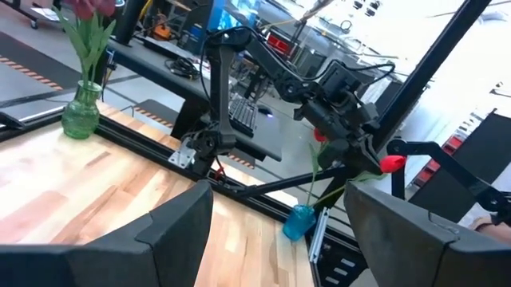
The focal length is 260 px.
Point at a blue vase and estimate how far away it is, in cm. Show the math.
Location: (298, 222)
Edges: (288, 238), (310, 206)
Span in the image = sqrt((310 - 288)^2 + (238 - 206)^2) = 39 px
Physical span ≈ 10.9 cm
Depth = focal length * physical span / span in the image = 260 * 10.9 / 39 = 72.7 cm
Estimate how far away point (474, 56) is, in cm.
356.8
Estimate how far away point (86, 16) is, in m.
0.490
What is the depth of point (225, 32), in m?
0.623
